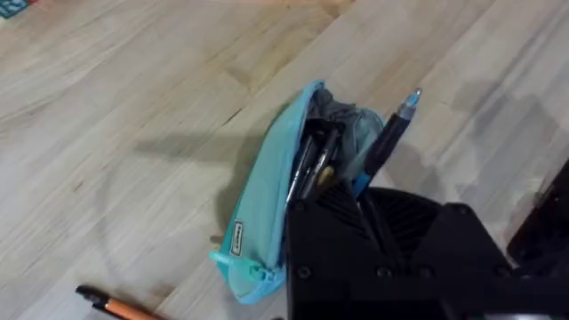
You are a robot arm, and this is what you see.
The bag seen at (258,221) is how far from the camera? 295 mm
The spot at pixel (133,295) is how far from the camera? 332 mm
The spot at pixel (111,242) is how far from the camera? 332 mm
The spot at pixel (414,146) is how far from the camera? 420 mm
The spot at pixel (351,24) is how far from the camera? 414 mm
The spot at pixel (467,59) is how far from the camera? 449 mm
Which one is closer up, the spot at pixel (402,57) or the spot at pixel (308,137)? The spot at pixel (308,137)
